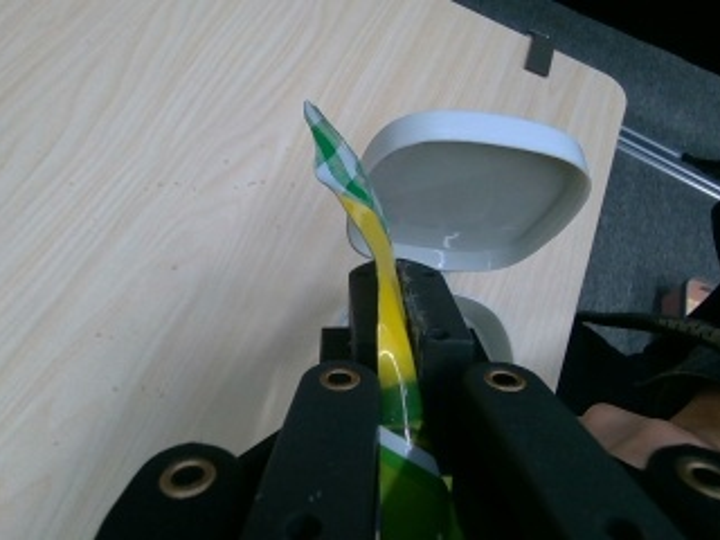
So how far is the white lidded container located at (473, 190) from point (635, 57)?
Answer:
approx 157.8 centimeters
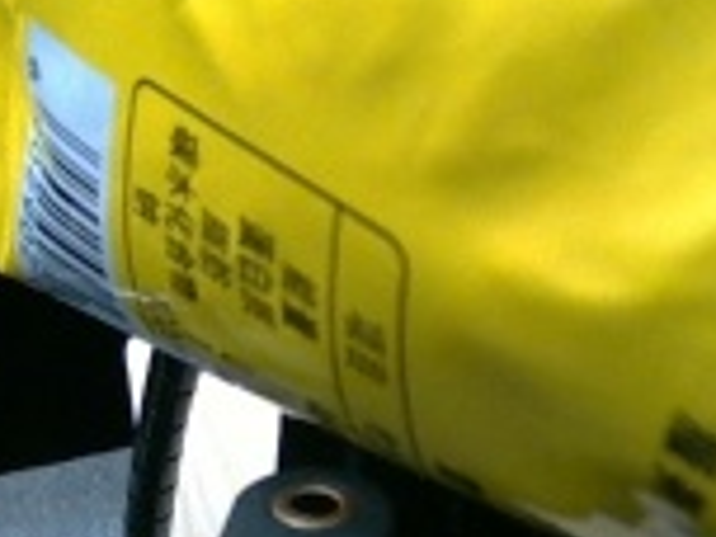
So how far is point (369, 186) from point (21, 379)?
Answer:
approx 111.3 centimeters
